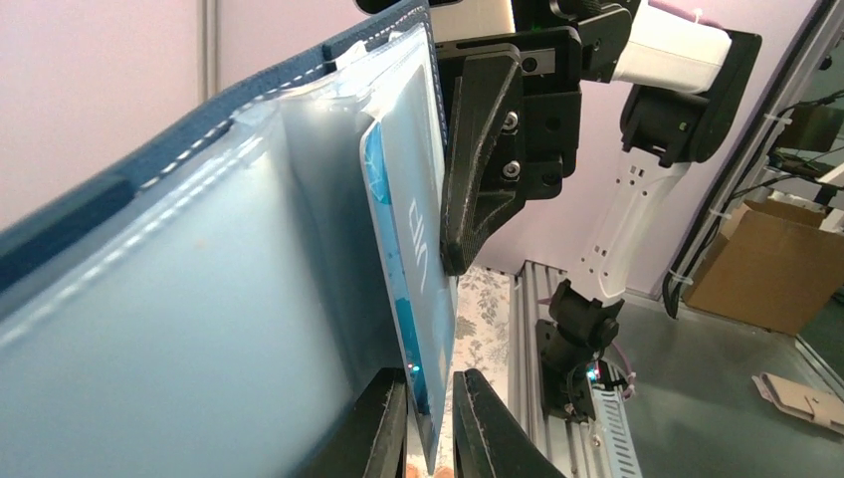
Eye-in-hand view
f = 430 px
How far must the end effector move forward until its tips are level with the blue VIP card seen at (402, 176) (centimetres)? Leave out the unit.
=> 1.2
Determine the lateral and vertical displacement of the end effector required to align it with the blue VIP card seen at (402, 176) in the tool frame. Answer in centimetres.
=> 0.6 left; 4.6 up
